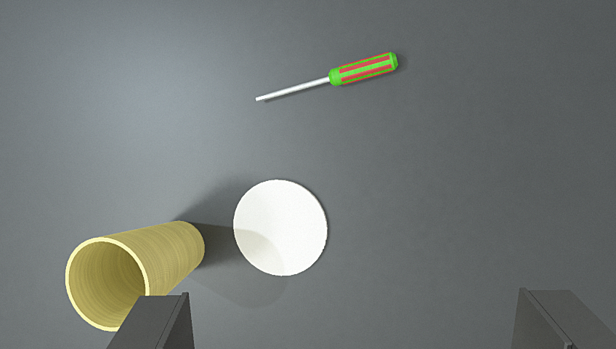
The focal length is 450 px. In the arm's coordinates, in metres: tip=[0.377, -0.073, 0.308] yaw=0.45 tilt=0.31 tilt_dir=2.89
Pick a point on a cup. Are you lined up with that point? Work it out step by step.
Cup: pixel (119, 277)
Spot straight below the gripper: (401, 181)
Gap right in the image: about -0.237 m
Gap up in the image: about -0.079 m
Image right, in the arm's axes = (cos(yaw), sin(yaw)) = (cos(0.45), sin(0.45)) = (0.900, 0.435)
Image up, in the arm's axes = (-sin(yaw), cos(yaw)) = (-0.435, 0.900)
Move = gap right * image right + gap up * image up = -0.237 * (0.900, 0.435) + (-0.079) * (-0.435, 0.900) = (-0.179, -0.174) m
Target = tip + move = (0.377, -0.073) + (-0.179, -0.174) = (0.198, -0.247) m
Distance to move = sqrt((-0.179)^2 + (-0.174)^2) = 0.250 m
Lined up (within 0.02 m)? 0.250 >= 0.02, so no
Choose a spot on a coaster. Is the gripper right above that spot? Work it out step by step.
Coaster: pixel (280, 227)
Spot straight below the gripper: (401, 181)
Gap right in the image: about -0.107 m
Gap up in the image: about -0.043 m
Image right, in the arm's axes = (cos(yaw), sin(yaw)) = (cos(0.45), sin(0.45)) = (0.900, 0.435)
Image up, in the arm's axes = (-sin(yaw), cos(yaw)) = (-0.435, 0.900)
Move = gap right * image right + gap up * image up = -0.107 * (0.900, 0.435) + (-0.043) * (-0.435, 0.900) = (-0.078, -0.085) m
Target = tip + move = (0.377, -0.073) + (-0.078, -0.085) = (0.299, -0.158) m
Distance to move = sqrt((-0.078)^2 + (-0.085)^2) = 0.115 m
Lined up (within 0.02 m)? 0.115 >= 0.02, so no
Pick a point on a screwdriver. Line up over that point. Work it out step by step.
Screwdriver: pixel (346, 73)
Spot straight below the gripper: (401, 181)
Gap right in the image: about -0.044 m
Gap up in the image: about 0.091 m
Image right, in the arm's axes = (cos(yaw), sin(yaw)) = (cos(0.45), sin(0.45)) = (0.900, 0.435)
Image up, in the arm's axes = (-sin(yaw), cos(yaw)) = (-0.435, 0.900)
Move = gap right * image right + gap up * image up = -0.044 * (0.900, 0.435) + 0.091 * (-0.435, 0.900) = (-0.079, 0.063) m
Target = tip + move = (0.377, -0.073) + (-0.079, 0.063) = (0.298, -0.010) m
Distance to move = sqrt((-0.079)^2 + 0.063^2) = 0.101 m
Lined up before the move (within 0.02 m)? 0.101 >= 0.02, so no
